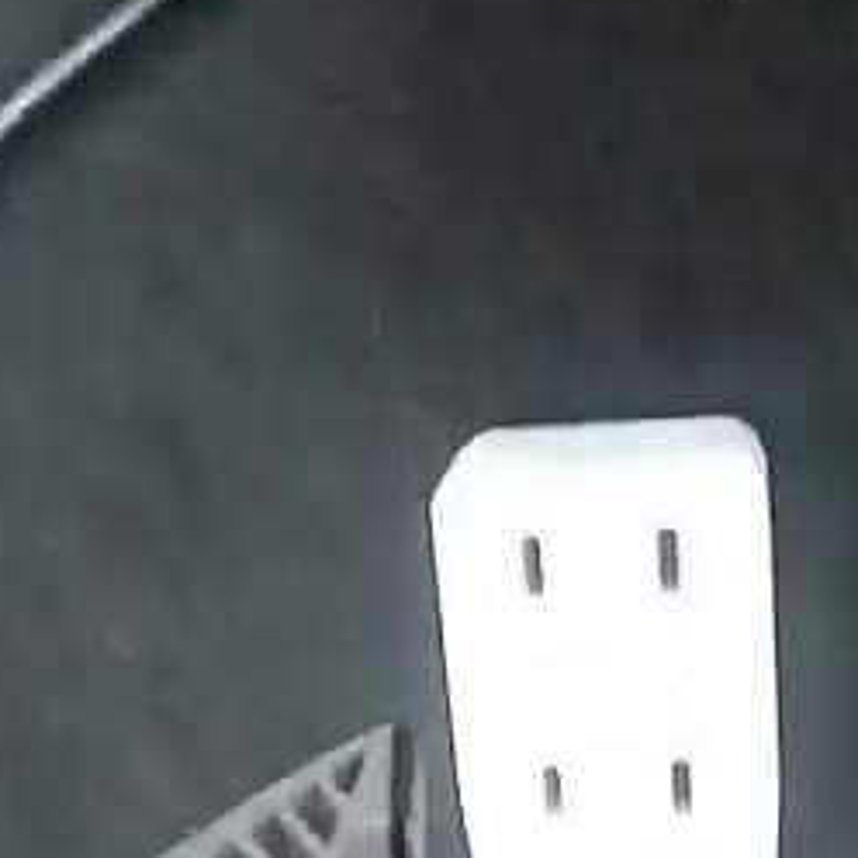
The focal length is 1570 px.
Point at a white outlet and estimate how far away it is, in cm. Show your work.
Position in the image: (600, 593)
Endpoints: (452, 719), (777, 699)
Size in the image = √((777 − 452)² + (719 − 699)²) = 326 px
Physical size ≈ 2.9 cm
Depth = focal length × physical size ÷ size in the image = 1570 × 2.9 ÷ 326 = 14.0 cm
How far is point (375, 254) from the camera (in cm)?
16.2
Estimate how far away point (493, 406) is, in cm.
16.3
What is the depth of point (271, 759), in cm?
17.4
